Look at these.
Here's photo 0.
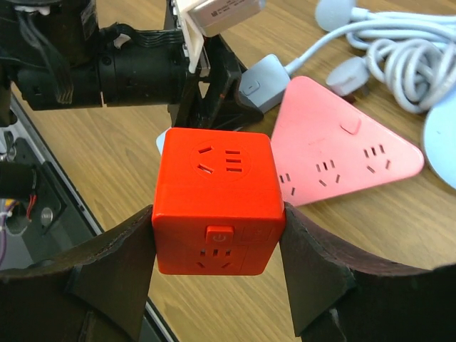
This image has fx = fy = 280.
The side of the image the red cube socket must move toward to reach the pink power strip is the right.
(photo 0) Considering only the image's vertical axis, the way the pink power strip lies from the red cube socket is up.
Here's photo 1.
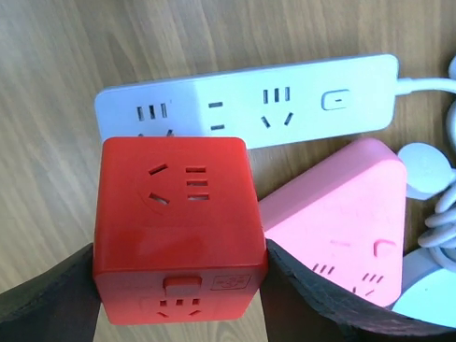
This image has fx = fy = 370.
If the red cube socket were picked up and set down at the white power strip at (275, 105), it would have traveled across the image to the right.
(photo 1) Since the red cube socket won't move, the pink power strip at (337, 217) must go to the left in the image to meet it.
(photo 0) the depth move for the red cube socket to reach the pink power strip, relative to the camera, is farther
